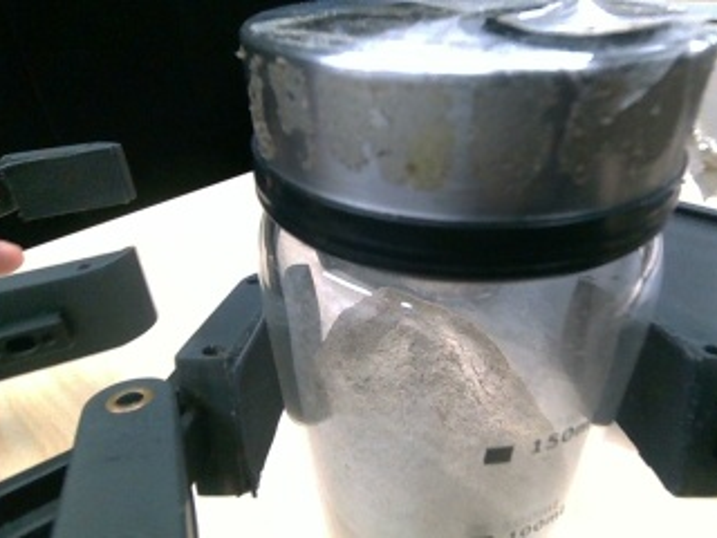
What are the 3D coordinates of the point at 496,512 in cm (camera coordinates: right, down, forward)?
(2.0, 3.5, 6.9)

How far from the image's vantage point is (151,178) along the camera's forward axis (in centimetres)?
124.1

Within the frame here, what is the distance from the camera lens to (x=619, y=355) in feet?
0.216

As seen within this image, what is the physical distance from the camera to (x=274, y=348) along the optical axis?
0.079m

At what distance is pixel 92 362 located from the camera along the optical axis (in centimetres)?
22.4

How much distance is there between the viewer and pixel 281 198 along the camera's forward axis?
0.183 ft

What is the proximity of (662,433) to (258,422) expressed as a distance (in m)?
0.063

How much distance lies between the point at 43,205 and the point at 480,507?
0.170 meters

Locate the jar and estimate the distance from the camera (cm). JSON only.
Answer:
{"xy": [451, 337], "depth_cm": 5.5}

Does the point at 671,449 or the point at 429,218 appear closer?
the point at 429,218

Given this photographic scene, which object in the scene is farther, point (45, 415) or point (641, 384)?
point (45, 415)

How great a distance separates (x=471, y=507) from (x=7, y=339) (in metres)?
0.090

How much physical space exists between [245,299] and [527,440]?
0.168ft

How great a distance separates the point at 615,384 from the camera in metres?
0.070

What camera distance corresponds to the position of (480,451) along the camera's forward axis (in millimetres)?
63

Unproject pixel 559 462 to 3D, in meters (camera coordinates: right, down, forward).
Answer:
(0.029, 0.028, 0.068)

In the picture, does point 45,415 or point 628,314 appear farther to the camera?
point 45,415

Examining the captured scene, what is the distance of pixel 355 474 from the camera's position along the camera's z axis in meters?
0.072
